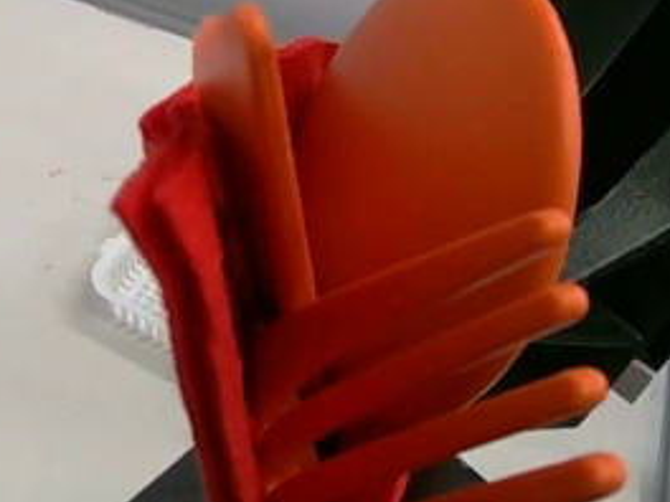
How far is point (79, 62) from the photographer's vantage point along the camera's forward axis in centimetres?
82.9

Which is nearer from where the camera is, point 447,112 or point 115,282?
point 447,112

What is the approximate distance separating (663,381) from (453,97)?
721mm

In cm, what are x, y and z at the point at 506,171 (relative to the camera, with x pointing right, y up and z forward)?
(1.5, 0.7, 8.7)

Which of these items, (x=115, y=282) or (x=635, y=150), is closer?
(x=635, y=150)

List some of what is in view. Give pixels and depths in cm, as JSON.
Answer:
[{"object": "napkin", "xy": [178, 252], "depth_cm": 6.8}]

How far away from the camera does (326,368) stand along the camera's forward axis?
0.284 ft

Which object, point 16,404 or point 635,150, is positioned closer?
point 635,150

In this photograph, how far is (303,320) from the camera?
86 mm

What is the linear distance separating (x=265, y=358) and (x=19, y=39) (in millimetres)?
810

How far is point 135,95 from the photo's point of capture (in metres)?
0.821

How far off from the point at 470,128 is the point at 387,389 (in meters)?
0.025

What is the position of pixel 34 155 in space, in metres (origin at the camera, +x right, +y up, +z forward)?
(-0.229, 0.074, 0.764)

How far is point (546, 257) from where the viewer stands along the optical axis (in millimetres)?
84

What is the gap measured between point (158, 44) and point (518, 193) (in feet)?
2.658

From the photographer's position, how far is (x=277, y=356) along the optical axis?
8.6 cm

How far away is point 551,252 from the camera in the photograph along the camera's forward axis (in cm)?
8.4

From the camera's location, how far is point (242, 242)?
0.084 meters
